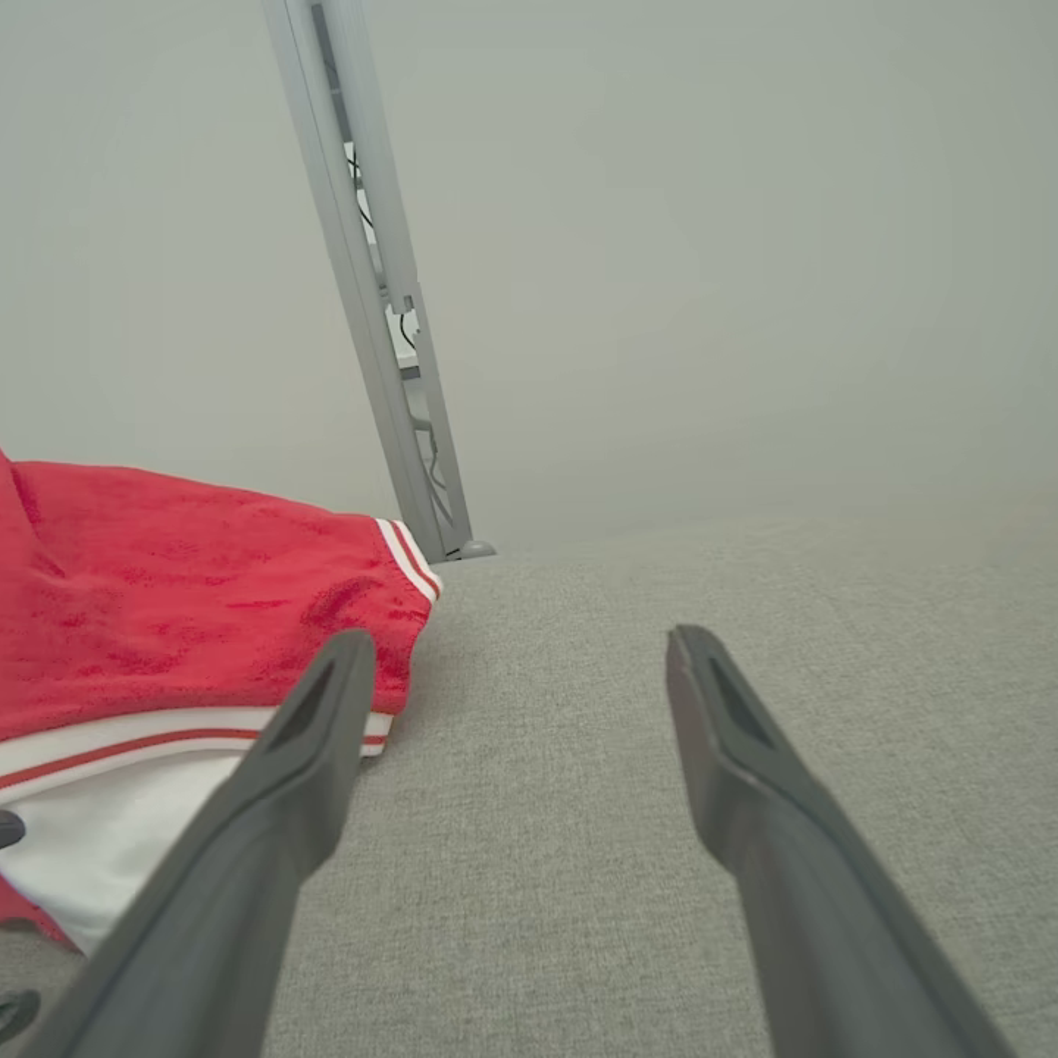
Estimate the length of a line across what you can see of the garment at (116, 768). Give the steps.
Physical size ≈ 17.5 cm
Edges: (77, 944), (180, 481)
Size in pixels = sqrt((180 - 77)^2 + (944 - 481)^2) = 474 px
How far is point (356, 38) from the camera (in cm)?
58.3
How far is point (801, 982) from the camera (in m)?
0.063
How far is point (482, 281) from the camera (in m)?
0.667
